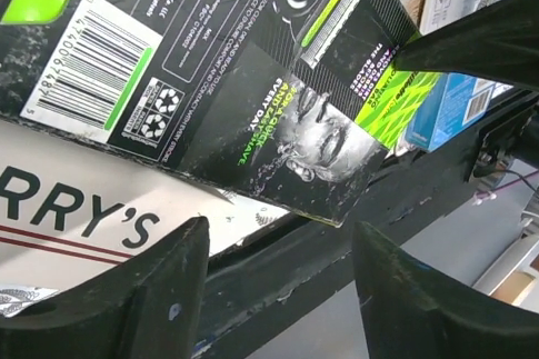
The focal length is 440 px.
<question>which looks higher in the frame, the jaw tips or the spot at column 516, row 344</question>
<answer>the jaw tips</answer>
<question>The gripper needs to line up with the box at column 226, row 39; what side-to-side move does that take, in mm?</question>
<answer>left 15 mm</answer>
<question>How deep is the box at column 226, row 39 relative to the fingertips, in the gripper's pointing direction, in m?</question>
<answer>0.030 m</answer>
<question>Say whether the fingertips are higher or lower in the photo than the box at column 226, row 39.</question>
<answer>lower</answer>
